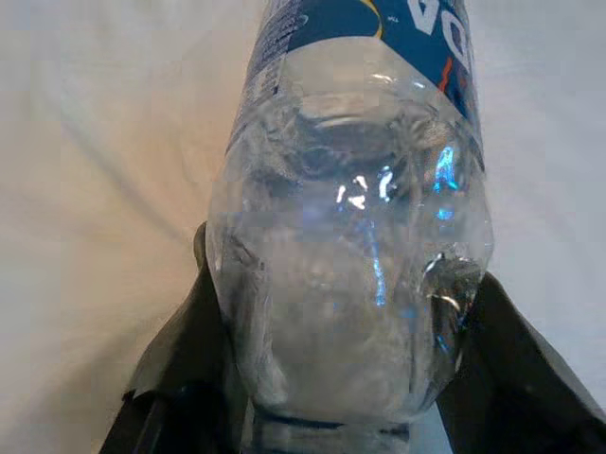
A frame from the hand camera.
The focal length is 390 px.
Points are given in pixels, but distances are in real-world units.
From point x=93, y=154, how far is point x=162, y=221? Roughly is fine. Answer in a sentence.
It's about 36 millimeters.
How far do you reckon point x=572, y=341 is from point x=568, y=71? Roughly is fine. Tell me briefly.
Best guess: 129 millimeters.
Calculate the distance from point x=30, y=199 to point x=49, y=115. Roughly is fine. Answer in a sentence.
The distance is about 34 millimeters.
Depth of point x=568, y=71 from the viewer? Roughly is fine. Answer in a sentence.
Its depth is about 178 millimeters.
Tell me how far into the scene point x=93, y=154 sits, measured from the camera. Roughly is fine. Tell me briefly.
Roughly 129 millimeters from the viewpoint.
point x=162, y=221 vs point x=365, y=260, which is further away
Answer in a sentence.
I'd go with point x=162, y=221.
Point x=572, y=341 is how far from the camera? Roughly is fine. Tell me briefly.
Approximately 119 millimeters.
